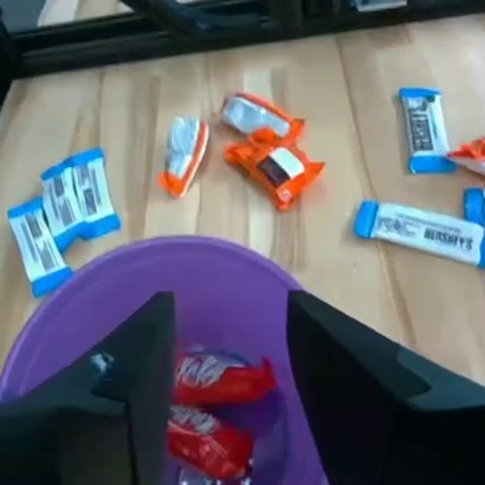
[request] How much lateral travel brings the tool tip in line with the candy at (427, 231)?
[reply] Something like 0.150 meters right.
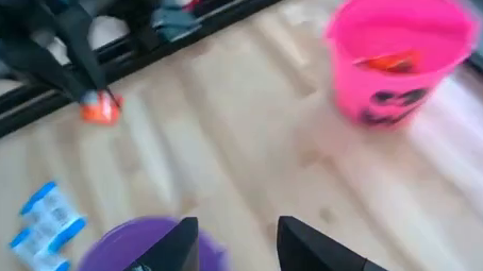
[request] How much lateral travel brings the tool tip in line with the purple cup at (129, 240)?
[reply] Something like 0.094 meters left.
